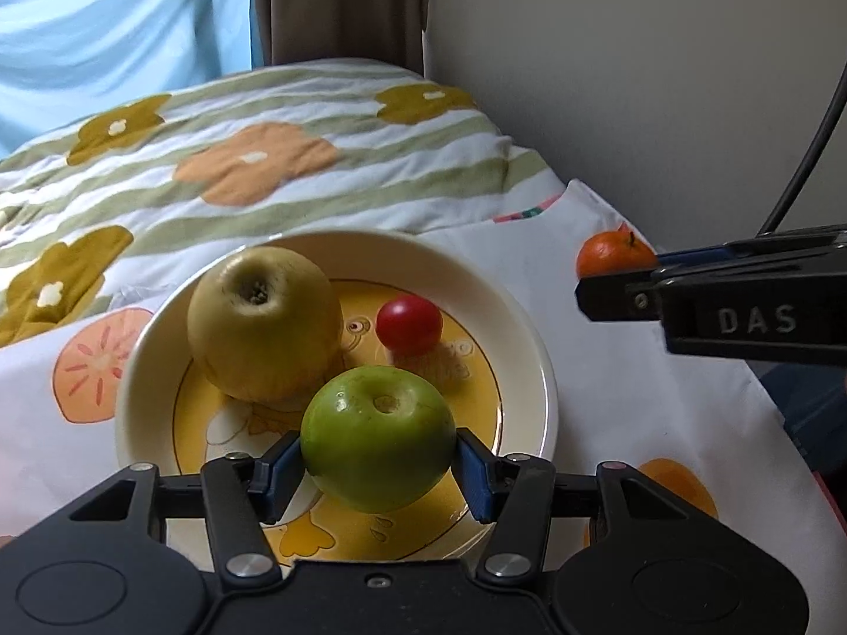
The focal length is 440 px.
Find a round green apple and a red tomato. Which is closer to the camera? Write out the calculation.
Round green apple: at (378, 430), depth ~ 12.1 cm
Red tomato: at (407, 326), depth ~ 21.0 cm
Depths: 12.1 < 21.0
Closer: round green apple
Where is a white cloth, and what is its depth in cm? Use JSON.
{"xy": [636, 403], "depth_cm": 21.3}
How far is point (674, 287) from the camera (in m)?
0.09
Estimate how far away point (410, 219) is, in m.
0.57
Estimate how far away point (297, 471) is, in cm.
12.6
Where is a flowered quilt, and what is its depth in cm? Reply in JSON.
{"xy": [114, 204], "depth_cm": 62.4}
